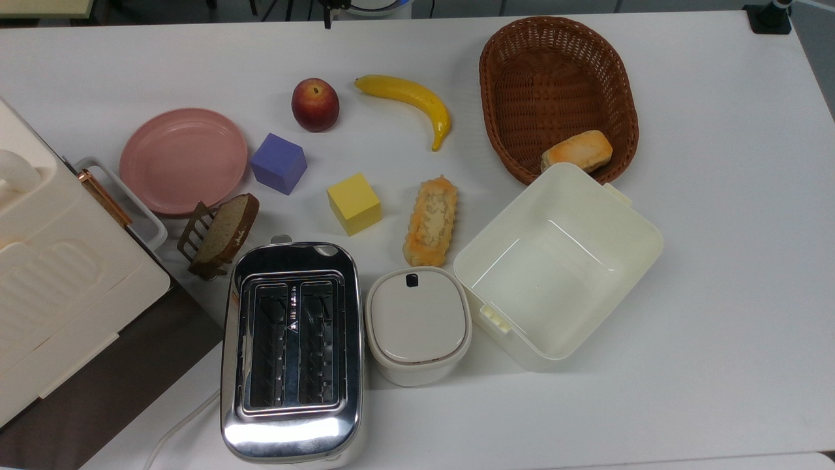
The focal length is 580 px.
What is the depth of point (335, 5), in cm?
70.7
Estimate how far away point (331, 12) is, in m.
0.720
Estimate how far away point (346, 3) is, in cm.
69.4
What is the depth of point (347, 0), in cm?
69.2
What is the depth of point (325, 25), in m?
0.737
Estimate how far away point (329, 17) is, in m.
0.728
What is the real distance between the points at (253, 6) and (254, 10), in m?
0.007
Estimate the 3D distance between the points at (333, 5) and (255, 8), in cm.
10.5
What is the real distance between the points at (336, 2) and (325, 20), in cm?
3.4
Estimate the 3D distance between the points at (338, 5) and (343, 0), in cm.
1.2
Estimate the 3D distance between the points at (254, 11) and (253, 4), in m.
0.011
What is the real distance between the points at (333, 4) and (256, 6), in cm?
10.6
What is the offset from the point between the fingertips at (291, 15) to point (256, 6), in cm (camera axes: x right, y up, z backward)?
-4.2, 0.6, 1.2
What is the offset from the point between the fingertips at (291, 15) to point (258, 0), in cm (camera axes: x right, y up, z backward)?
-4.0, 1.6, 0.9
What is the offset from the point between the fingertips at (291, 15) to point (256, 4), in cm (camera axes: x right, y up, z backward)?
-4.1, 0.8, 1.4
